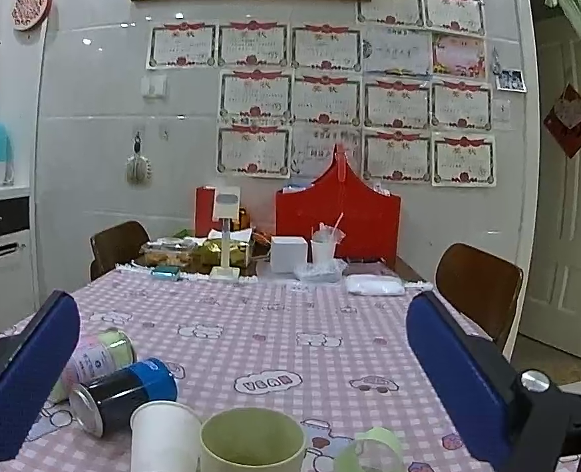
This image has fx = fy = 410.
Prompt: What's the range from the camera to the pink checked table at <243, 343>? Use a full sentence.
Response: The depth of the pink checked table at <243, 343> is 0.69 meters.

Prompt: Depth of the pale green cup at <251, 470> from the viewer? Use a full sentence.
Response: The pale green cup at <251, 470> appears at a camera distance of 0.25 meters.

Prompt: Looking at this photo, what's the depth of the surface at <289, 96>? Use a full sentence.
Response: From the look of it, the surface at <289, 96> is 1.49 meters from the camera.

